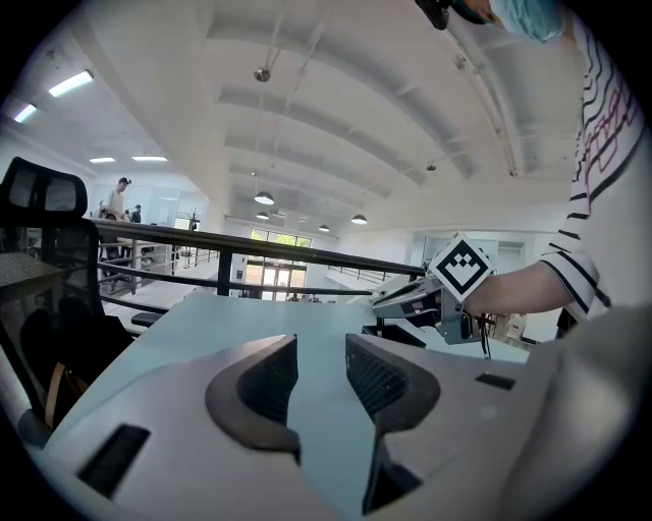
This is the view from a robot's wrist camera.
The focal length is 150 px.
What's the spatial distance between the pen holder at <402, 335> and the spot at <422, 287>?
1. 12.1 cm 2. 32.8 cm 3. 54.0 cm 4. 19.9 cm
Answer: 1
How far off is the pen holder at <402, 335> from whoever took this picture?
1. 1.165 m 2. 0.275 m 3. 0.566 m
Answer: 2
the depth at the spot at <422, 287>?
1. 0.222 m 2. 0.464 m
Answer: 1
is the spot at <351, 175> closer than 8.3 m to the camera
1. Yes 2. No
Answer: 1
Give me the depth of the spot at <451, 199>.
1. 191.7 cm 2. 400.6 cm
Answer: 2
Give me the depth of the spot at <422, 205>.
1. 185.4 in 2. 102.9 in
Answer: 1
